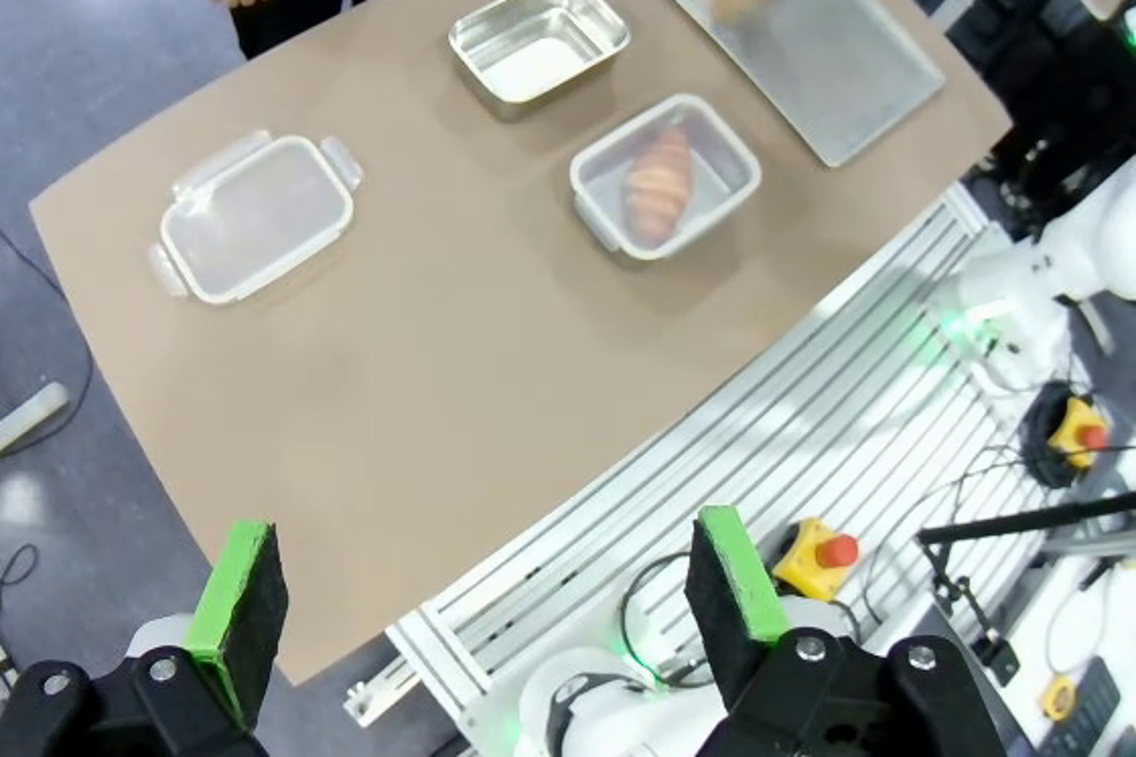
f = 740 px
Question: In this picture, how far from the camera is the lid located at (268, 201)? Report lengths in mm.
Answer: Estimated at 734 mm.

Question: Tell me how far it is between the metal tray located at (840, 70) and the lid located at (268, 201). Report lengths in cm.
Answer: Somewhere around 73.9 cm.

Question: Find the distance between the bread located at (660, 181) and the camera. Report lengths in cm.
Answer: Roughly 73.8 cm from the viewpoint.

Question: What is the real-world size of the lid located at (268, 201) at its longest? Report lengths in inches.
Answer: It measures roughly 9.2 in.

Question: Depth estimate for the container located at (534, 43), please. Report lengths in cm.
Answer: About 82.9 cm from the camera.

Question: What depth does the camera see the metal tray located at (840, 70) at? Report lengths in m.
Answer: The depth is 0.859 m.

